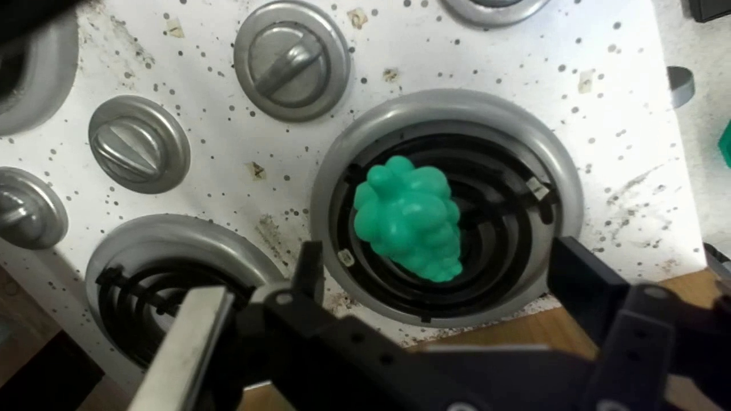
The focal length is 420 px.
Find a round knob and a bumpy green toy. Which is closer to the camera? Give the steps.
Round knob: at (34, 220), depth ≈ 23.7 cm
Bumpy green toy: at (407, 216), depth ≈ 15.3 cm
Comparison: 15.3 < 23.7
Closer: bumpy green toy
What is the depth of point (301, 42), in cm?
17.3
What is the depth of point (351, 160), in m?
0.197
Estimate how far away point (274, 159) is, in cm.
21.3
